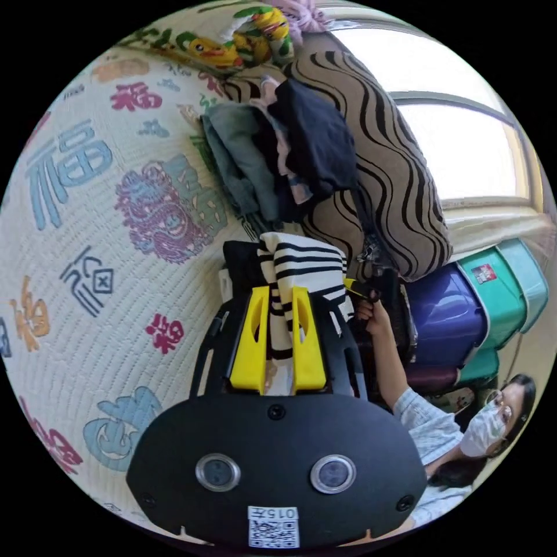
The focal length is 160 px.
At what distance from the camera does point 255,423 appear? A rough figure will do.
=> roughly 0.04 m
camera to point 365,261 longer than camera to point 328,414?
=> yes
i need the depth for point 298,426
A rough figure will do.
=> roughly 0.04 m
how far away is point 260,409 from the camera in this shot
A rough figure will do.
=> roughly 0.05 m
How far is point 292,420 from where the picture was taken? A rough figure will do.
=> roughly 0.04 m
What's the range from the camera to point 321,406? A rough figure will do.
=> roughly 0.05 m
